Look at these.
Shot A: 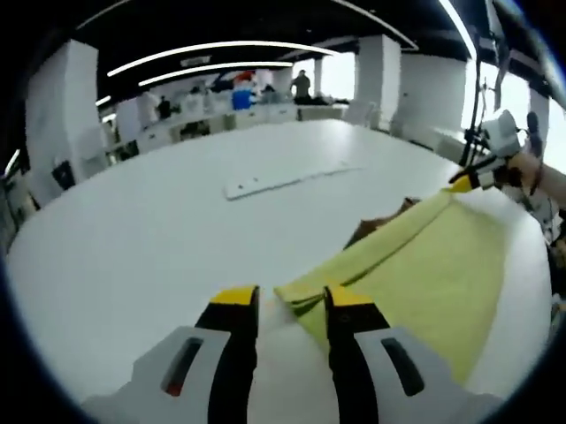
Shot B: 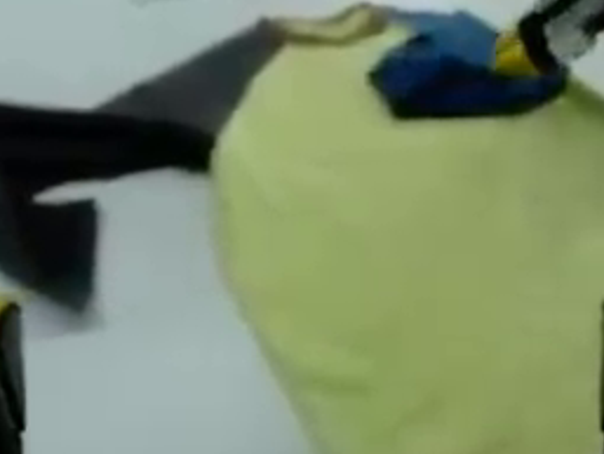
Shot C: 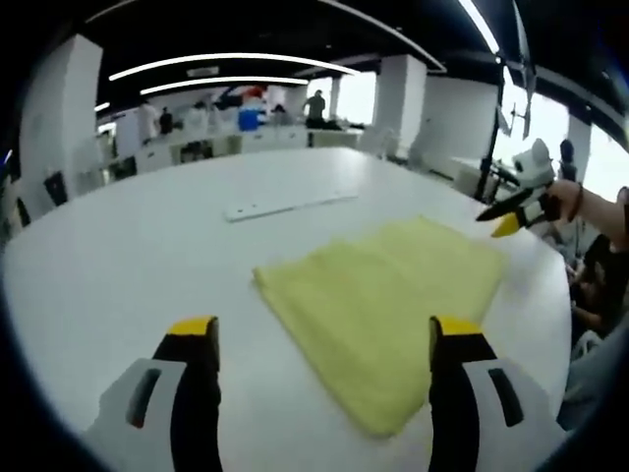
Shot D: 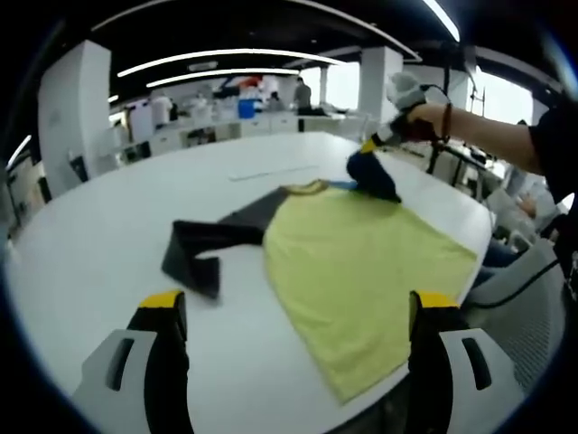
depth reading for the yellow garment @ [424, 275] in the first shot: 15.0 cm
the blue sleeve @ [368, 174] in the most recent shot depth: 40.9 cm
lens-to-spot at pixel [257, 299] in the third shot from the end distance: 25.3 cm
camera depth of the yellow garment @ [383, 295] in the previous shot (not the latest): 22.0 cm
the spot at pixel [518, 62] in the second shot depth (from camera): 35.6 cm
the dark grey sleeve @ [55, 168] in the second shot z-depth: 29.7 cm
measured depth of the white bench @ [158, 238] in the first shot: 20.8 cm
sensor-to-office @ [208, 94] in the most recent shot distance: 504.2 cm
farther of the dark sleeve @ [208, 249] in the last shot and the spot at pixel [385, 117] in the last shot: the spot at pixel [385, 117] in the last shot
